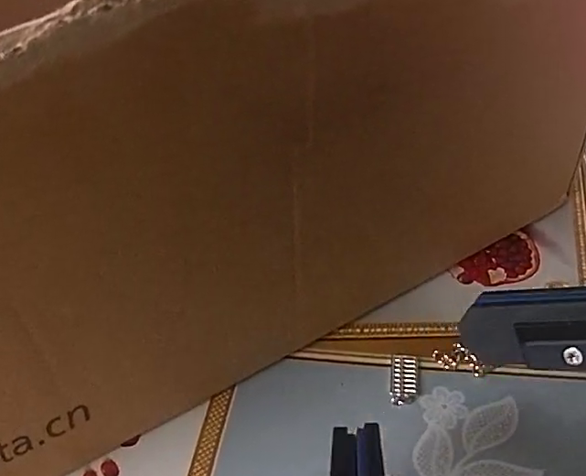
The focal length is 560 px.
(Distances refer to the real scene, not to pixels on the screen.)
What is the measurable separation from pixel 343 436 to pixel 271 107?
69 millimetres

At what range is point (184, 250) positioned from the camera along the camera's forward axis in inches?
4.71

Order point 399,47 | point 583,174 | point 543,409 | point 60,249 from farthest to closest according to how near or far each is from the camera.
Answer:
point 583,174, point 543,409, point 399,47, point 60,249

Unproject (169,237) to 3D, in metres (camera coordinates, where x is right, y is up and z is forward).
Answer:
(-0.026, 0.000, 0.116)

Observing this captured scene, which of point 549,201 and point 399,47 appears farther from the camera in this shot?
point 549,201

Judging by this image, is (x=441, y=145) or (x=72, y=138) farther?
(x=441, y=145)

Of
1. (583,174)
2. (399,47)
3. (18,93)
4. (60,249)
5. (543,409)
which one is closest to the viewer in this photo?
(18,93)

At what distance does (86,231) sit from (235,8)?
49mm

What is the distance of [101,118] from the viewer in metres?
0.09

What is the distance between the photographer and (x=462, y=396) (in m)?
0.15

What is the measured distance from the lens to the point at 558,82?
6.61 inches

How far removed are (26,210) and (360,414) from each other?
0.10 meters

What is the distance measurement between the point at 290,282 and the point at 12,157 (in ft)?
0.27

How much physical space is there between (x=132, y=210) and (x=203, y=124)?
0.85 inches

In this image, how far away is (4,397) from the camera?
0.360 feet

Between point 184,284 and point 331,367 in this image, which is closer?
point 184,284

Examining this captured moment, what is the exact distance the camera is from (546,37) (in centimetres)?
15.0

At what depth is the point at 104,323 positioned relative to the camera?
0.12m

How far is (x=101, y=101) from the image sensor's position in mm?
90

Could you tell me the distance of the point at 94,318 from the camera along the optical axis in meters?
0.11

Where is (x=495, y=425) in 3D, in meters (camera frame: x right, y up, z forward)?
(0.057, -0.052, 0.144)

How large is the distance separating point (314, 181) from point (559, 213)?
0.456 ft

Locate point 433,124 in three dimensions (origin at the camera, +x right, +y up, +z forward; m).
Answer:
(0.037, 0.031, 0.144)
